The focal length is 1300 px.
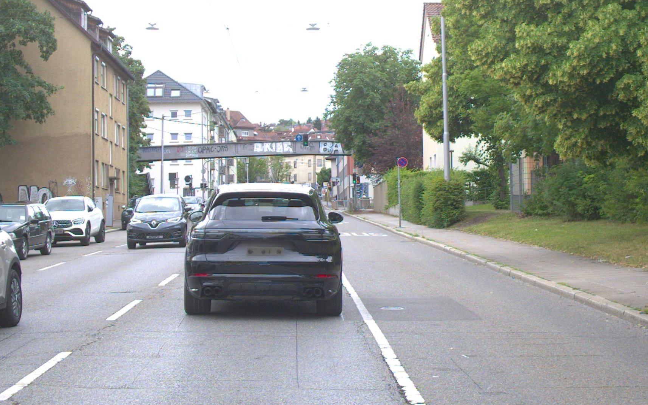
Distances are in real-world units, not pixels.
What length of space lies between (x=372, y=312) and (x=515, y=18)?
492 inches

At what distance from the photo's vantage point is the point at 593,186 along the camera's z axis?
40277mm

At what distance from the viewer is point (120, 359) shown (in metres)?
12.2

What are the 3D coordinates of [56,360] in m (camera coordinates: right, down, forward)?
(-2.48, 1.46, 12.01)

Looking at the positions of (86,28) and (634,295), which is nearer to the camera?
(634,295)

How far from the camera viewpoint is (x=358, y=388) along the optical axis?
1046 cm

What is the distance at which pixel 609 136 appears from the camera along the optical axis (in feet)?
86.3

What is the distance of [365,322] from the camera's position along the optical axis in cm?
1590

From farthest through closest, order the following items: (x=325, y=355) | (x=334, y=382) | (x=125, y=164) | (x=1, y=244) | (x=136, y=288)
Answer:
1. (x=125, y=164)
2. (x=136, y=288)
3. (x=1, y=244)
4. (x=325, y=355)
5. (x=334, y=382)

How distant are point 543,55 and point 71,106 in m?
46.9

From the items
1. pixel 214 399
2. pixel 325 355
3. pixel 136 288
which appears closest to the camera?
pixel 214 399

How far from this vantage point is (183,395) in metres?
10.1

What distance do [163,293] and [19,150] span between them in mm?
51508

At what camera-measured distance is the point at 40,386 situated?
10400 mm

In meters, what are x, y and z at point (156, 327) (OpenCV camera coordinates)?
(-1.92, 1.43, 14.86)

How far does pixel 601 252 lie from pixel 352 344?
15.0 metres

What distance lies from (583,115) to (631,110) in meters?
1.55

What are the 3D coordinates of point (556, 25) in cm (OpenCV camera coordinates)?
(472, -357, 2641)

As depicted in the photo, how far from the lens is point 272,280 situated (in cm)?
1509

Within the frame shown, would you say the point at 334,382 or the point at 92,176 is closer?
the point at 334,382

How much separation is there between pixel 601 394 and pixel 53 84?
58.3m

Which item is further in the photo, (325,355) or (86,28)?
(86,28)

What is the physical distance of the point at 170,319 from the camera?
1603 centimetres
